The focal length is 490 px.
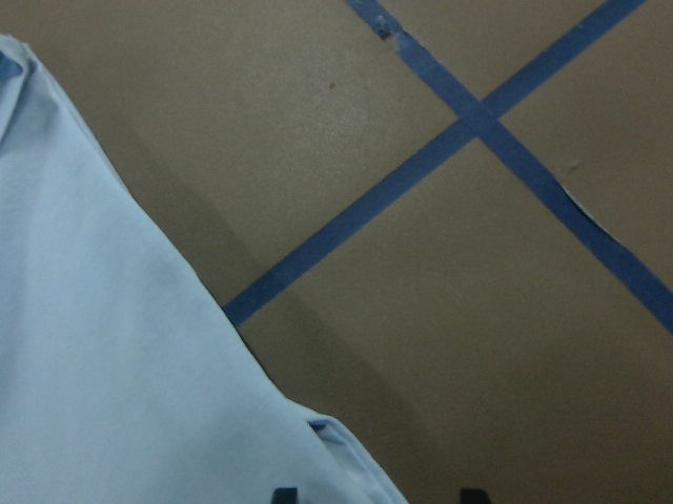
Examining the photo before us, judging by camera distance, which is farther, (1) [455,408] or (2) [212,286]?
(2) [212,286]

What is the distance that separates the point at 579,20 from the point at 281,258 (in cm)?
15.0

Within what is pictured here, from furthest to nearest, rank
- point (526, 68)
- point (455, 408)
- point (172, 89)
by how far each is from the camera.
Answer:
1. point (172, 89)
2. point (526, 68)
3. point (455, 408)

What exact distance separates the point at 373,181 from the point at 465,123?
42mm

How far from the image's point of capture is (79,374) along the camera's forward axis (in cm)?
19.4

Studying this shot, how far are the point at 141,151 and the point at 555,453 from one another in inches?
7.96

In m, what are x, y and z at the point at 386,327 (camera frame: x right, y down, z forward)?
(0.018, 0.028, 0.179)

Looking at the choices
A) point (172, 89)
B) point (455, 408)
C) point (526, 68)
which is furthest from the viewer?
point (172, 89)

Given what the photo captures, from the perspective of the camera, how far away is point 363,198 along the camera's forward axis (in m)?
0.192

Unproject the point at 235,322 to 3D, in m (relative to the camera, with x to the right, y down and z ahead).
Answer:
(-0.040, 0.028, 0.190)

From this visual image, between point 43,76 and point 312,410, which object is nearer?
point 312,410

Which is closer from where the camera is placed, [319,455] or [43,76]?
[319,455]

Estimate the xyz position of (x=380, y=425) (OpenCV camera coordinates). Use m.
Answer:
(0.015, 0.062, 0.172)

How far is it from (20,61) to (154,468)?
0.202 metres

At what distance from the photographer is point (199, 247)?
20.0 cm

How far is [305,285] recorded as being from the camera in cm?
18.9

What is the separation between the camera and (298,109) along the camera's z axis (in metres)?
0.206

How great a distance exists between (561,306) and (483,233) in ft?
0.121

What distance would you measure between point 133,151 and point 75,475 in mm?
134

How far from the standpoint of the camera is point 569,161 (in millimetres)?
180

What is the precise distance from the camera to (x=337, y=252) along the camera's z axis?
0.189 metres

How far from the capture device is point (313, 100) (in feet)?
0.675

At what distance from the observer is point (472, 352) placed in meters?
0.172
